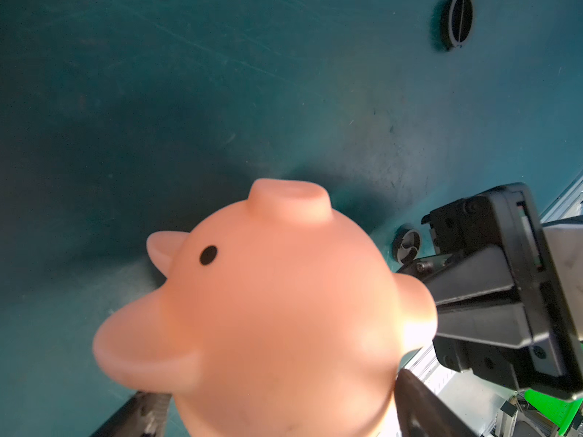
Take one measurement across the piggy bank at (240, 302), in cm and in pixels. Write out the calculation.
Actual size ≈ 10.7 cm
Opposite edges: (147, 249), (392, 389)
Size in the image = √((392 - 147)² + (389 - 249)²) = 282 px
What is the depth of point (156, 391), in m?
0.069
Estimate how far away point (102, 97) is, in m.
0.104
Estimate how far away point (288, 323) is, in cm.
7.0
